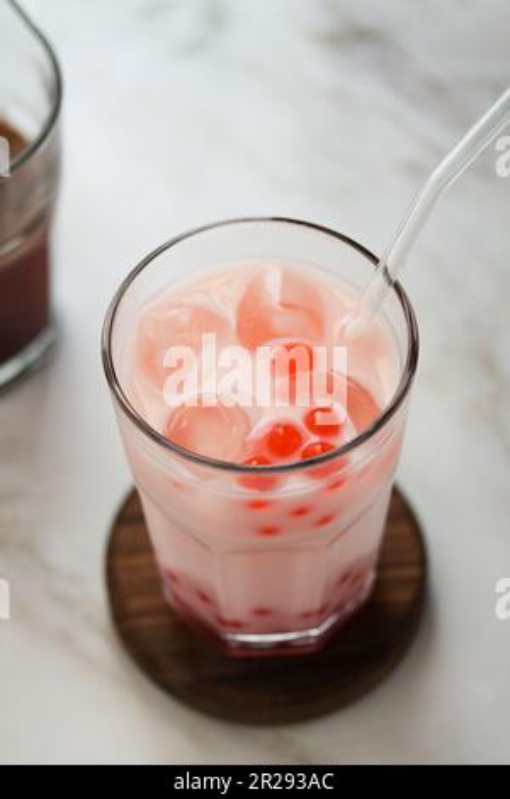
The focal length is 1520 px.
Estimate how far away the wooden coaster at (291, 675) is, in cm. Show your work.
Edge pixels: (106, 594), (428, 594)
Physical size ≈ 10.3 cm
Apparent size = 428 − 106 = 322 px
Depth = focal length × physical size ÷ apparent size = 1520 × 10.3 ÷ 322 = 48.6 cm
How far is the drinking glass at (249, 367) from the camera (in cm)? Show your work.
Edge pixels: (260, 218), (260, 653)
Physical size ≈ 12.8 cm
Apparent size = 653 − 218 = 435 px
Depth = focal length × physical size ÷ apparent size = 1520 × 12.8 ÷ 435 = 44.7 cm
